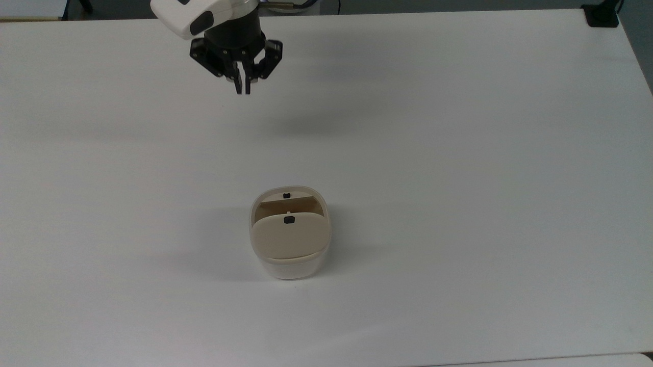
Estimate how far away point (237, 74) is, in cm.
69.5
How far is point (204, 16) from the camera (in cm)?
51.5
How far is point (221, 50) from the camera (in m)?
0.624
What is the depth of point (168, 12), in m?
0.512
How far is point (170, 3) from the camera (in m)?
0.514
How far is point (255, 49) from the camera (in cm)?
63.2
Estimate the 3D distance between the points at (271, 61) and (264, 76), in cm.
3.5
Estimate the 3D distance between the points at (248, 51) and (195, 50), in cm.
7.5
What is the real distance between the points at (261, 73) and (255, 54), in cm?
3.9
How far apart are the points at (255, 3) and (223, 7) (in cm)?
4.7
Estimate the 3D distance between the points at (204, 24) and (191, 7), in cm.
2.3
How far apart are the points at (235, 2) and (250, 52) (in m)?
0.116
